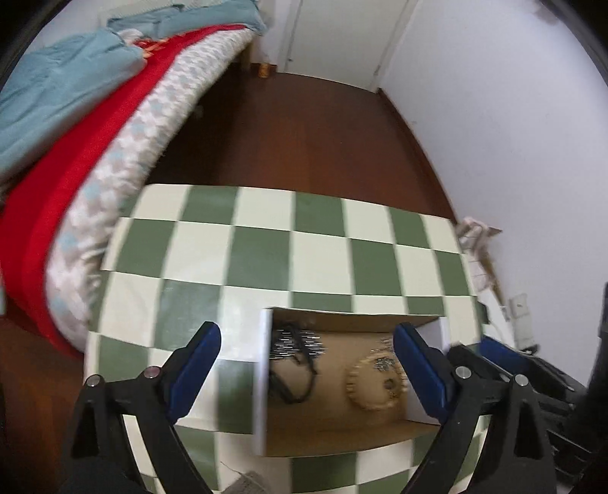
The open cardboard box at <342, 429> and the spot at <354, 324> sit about 12 centimeters from each other.
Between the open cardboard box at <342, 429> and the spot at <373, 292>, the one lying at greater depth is the spot at <373, 292>.
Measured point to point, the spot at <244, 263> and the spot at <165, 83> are 56 centimeters apart.
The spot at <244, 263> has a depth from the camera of 26 centimeters.
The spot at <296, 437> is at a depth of 17 centimeters.
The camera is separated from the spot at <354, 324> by 21 centimeters.
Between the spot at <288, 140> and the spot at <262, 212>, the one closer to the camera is the spot at <262, 212>.
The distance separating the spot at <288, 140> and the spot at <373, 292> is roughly 101 centimeters.
